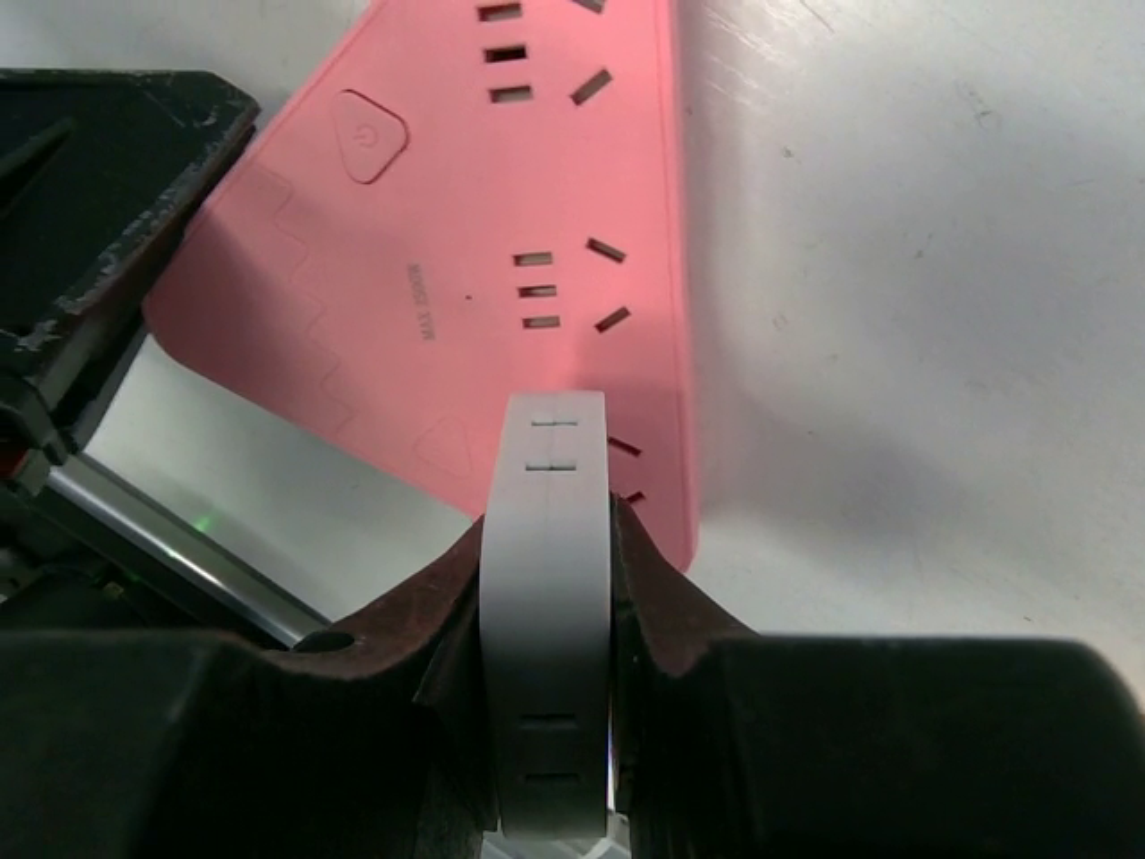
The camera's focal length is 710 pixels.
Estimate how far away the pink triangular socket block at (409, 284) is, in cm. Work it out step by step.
Actual size ≈ 10.5 cm
Endpoints: (161, 284), (684, 284)
Size in the image = 684 - 161 = 523 px
Depth = focal length × actual size / size in the image = 710 × 10.5 / 523 = 14.3 cm
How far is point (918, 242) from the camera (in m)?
0.143
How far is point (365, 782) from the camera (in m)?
0.059
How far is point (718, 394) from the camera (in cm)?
17.1
